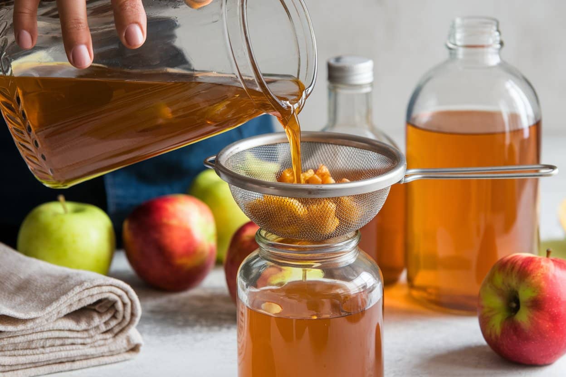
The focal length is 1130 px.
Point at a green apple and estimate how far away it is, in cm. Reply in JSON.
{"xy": [69, 236], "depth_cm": 98.9}
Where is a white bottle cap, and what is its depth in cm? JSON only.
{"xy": [350, 70], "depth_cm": 95.0}
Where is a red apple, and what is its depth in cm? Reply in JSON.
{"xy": [171, 242], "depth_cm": 99.7}
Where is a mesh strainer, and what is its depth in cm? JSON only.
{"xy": [335, 197], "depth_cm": 78.6}
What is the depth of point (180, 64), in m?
0.792
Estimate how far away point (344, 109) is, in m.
0.978
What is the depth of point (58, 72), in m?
0.792
